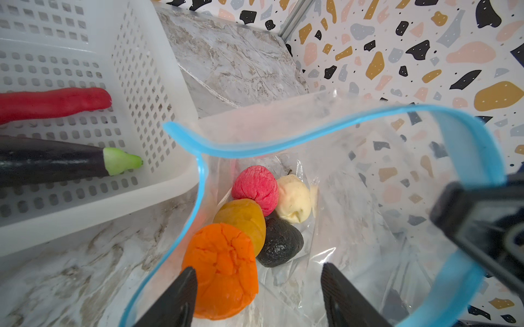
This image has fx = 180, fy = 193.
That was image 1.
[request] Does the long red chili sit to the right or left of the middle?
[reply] Left.
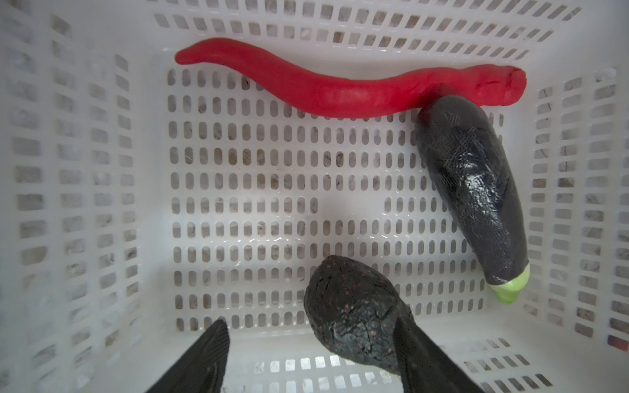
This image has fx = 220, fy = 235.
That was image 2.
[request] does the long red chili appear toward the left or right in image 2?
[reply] Right.
